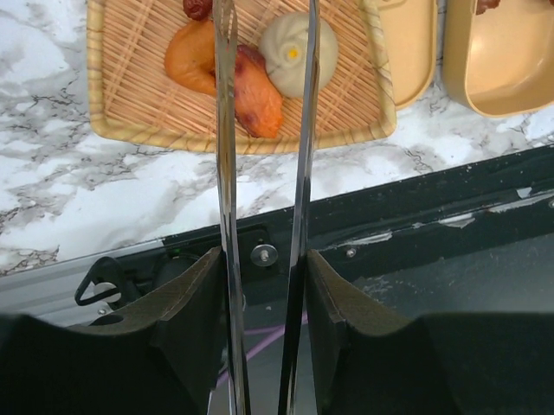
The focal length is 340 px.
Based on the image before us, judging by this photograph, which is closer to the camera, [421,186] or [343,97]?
[343,97]

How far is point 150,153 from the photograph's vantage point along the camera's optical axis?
1.016 feet

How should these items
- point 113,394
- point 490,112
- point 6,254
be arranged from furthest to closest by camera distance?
point 6,254
point 490,112
point 113,394

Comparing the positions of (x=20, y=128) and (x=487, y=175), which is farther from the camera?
(x=487, y=175)

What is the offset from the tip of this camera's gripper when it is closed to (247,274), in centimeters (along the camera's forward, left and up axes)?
(24.3, 3.1, -5.4)

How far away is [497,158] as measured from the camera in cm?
35.3

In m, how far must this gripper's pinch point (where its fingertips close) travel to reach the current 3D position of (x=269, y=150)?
0.144

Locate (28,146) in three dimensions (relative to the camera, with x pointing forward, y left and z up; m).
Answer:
(0.294, 0.220, 0.057)

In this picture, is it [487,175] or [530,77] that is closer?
[530,77]

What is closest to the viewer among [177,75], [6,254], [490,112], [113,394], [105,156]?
[113,394]

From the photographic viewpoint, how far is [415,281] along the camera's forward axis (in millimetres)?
431

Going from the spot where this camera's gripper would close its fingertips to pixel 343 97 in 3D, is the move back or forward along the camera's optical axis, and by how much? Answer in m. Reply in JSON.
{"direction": "forward", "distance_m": 0.116}

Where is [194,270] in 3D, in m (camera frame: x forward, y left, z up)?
(0.113, 0.028, -0.020)

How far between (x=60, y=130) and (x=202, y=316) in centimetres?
27.5

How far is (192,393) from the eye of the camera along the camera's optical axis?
8.6 cm

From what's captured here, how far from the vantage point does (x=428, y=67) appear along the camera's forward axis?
0.288m

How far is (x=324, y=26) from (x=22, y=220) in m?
0.332

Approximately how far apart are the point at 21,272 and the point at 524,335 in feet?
1.481

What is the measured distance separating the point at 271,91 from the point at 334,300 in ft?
0.659

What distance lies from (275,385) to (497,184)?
40.4cm

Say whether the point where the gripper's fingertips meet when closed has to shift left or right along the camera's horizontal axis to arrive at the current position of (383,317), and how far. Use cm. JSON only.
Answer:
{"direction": "right", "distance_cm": 2.9}

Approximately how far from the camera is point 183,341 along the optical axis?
79 mm

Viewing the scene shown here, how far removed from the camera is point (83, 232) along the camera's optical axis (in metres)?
0.345

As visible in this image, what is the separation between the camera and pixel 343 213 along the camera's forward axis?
0.367 m

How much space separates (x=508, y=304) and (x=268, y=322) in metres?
0.341

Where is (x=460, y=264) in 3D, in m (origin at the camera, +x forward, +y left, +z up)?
(0.423, -0.226, -0.066)

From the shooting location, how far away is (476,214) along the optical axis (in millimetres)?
385
